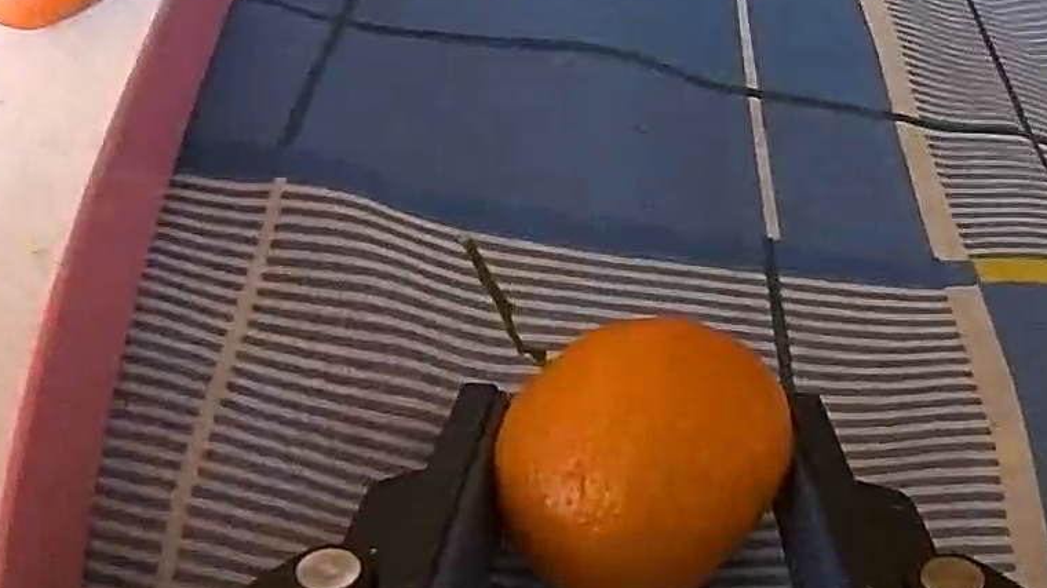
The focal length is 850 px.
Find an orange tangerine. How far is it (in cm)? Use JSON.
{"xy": [641, 460], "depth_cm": 9.2}
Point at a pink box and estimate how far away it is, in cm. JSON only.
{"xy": [149, 86], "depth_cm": 11.7}
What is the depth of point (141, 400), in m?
0.108
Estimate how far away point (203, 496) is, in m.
0.102
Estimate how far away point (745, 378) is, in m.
0.102
